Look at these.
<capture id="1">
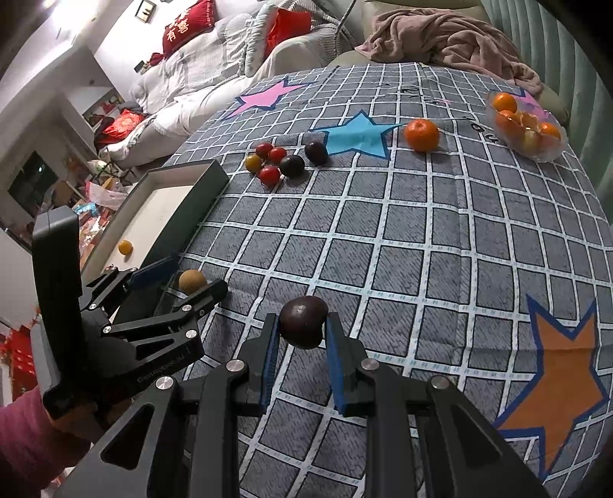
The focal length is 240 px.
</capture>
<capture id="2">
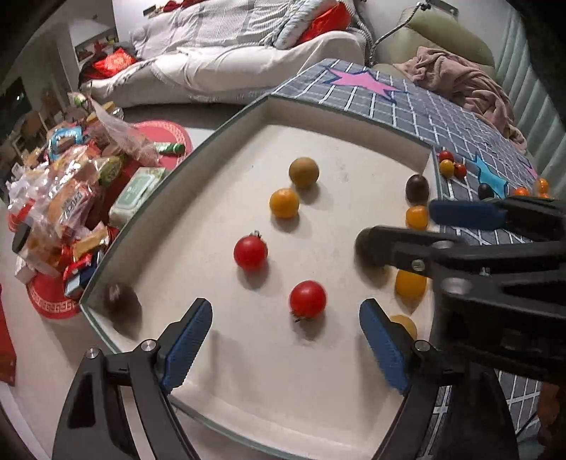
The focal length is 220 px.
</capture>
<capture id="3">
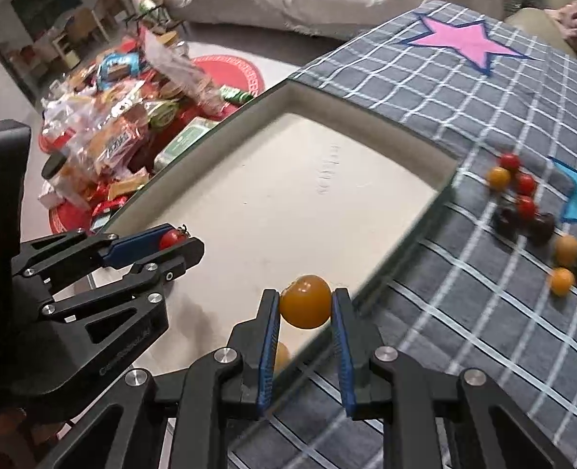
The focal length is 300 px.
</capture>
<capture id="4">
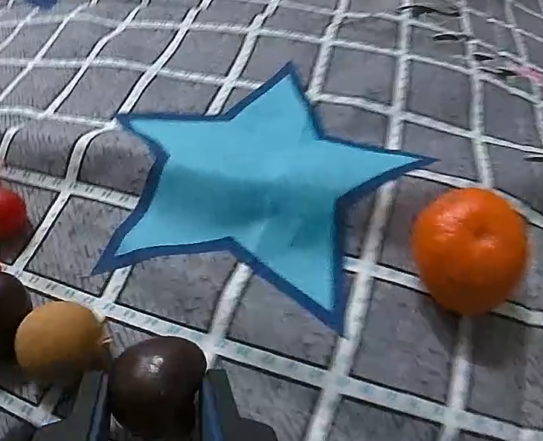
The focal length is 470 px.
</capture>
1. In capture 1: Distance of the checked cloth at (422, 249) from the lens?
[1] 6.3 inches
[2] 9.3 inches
1
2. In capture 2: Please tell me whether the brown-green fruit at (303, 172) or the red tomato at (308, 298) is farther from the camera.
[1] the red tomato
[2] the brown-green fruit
2
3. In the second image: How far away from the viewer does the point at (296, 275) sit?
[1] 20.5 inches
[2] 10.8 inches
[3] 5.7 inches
3
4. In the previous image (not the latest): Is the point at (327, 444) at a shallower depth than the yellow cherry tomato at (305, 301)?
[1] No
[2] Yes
1
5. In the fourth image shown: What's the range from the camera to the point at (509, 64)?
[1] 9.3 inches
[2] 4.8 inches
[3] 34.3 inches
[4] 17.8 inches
1
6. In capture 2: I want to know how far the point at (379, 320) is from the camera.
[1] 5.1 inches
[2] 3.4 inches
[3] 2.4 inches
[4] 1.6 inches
2
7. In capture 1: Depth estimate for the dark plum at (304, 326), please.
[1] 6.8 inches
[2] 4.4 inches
2
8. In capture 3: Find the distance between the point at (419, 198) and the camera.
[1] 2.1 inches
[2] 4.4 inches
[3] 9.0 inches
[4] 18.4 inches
3
